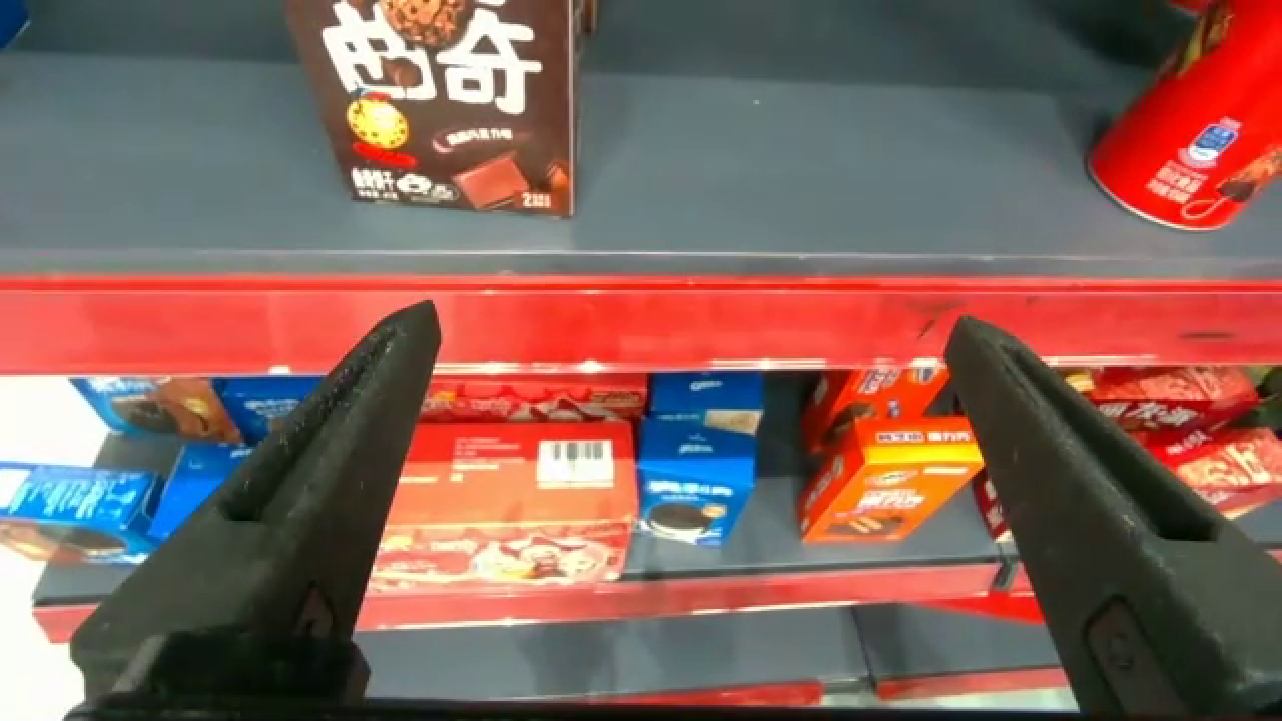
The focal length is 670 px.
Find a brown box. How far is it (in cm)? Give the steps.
Pixel: (433, 101)
Edges: (321, 110), (577, 110)
Apparent span = 577 - 321 = 256 px
Actual span ≈ 8.8 cm
Distance = focal length × actual span / apparent span = 670 × 8.8 / 256 = 23.0 cm
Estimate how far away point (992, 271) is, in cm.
27.7
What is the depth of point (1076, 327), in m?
0.28
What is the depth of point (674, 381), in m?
0.57
